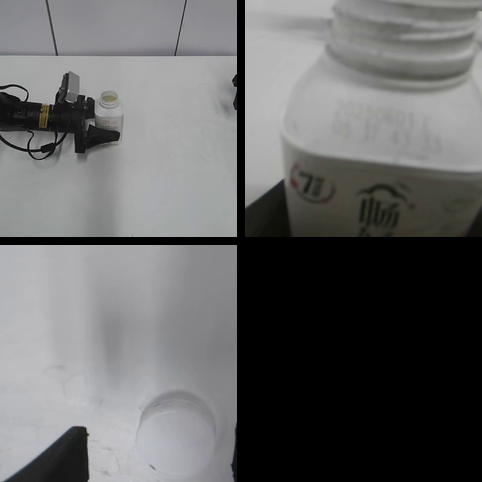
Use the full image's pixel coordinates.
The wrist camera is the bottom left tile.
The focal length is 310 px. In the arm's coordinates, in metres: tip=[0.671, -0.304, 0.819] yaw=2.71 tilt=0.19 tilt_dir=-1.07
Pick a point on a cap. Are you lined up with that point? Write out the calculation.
Cap: pixel (175, 432)
Going straight down, the gripper lands at: (170, 414)
Error right in the image ≈ 0.002 m
Error up in the image ≈ -0.009 m
Image right, in the arm's axes = (cos(yaw), sin(yaw)) = (cos(2.71), sin(2.71)) = (-0.908, 0.418)
Image up, in the arm's axes = (-sin(yaw), cos(yaw)) = (-0.418, -0.908)
Move = error right × image right + error up × image up = 0.002 × (-0.908, 0.418) + (-0.009) × (-0.418, -0.908) = (0.002, 0.009) m
New position = tip + move = (0.671, -0.304) + (0.002, 0.009) = (0.673, -0.295) m
Distance to move = √(0.002² + 0.009²) = 0.009 m
Lined up (within 0.02 m)? 0.009 < 0.02, so yes
